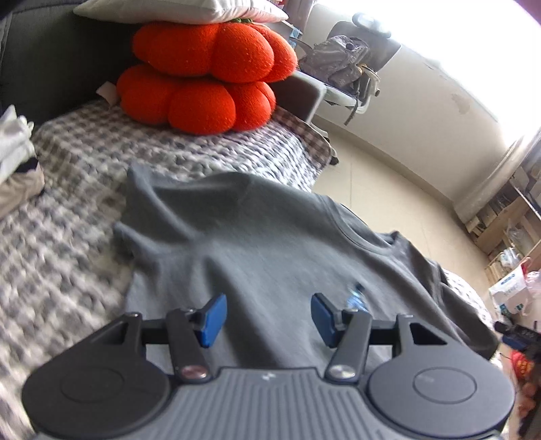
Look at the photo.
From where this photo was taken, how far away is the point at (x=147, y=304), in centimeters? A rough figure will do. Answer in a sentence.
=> The range from the camera to the point at (x=147, y=304) is 21cm.
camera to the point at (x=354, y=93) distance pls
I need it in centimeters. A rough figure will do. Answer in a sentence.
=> The range from the camera to the point at (x=354, y=93) is 127cm.
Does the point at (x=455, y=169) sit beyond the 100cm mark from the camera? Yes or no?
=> Yes
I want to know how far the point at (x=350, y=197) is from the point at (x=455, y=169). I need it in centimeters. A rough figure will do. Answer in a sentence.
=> Measured point to point, the point at (x=350, y=197) and the point at (x=455, y=169) are 145cm apart.
